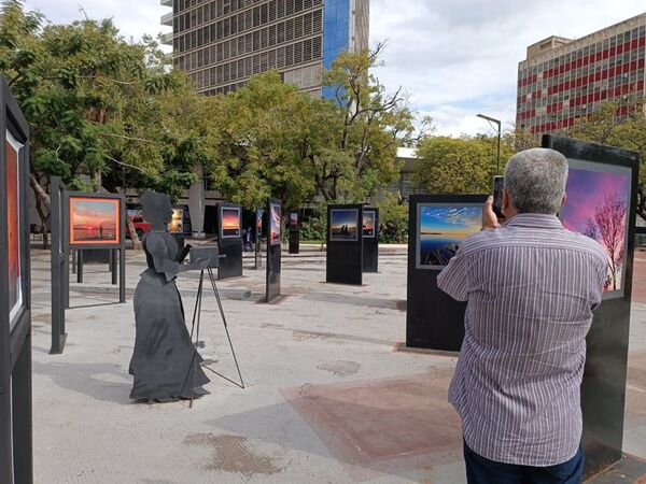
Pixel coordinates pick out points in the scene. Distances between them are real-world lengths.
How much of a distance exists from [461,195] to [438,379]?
8.33 ft

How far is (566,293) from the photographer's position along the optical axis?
1864 mm

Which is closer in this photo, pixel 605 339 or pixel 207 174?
pixel 605 339

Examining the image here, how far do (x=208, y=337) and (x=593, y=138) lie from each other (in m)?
38.3

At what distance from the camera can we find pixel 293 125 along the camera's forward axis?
32562 mm

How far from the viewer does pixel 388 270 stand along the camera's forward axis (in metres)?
19.0

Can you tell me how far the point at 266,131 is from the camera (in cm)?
3259

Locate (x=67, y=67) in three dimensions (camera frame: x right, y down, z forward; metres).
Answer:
(-6.90, -4.72, 14.86)

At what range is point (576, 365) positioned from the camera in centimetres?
197

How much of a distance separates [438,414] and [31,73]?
14044mm

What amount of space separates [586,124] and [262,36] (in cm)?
4883

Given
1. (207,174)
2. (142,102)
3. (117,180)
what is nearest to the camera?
(142,102)

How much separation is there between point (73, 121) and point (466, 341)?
16616 millimetres

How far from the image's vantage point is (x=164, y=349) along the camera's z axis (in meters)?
4.85

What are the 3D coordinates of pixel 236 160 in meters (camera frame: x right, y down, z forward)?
(-5.27, -4.94, 33.47)

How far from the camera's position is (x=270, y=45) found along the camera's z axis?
243ft

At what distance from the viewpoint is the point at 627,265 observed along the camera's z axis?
3.79m

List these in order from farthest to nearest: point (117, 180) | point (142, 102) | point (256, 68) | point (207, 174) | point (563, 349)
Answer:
1. point (256, 68)
2. point (207, 174)
3. point (117, 180)
4. point (142, 102)
5. point (563, 349)

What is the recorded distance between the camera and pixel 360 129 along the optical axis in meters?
31.1

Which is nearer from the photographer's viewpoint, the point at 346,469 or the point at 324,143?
the point at 346,469

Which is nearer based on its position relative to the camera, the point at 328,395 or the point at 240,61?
the point at 328,395

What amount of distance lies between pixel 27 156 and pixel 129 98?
20.6 meters

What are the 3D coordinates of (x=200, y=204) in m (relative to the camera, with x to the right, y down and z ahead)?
(-10.38, -3.16, 46.78)
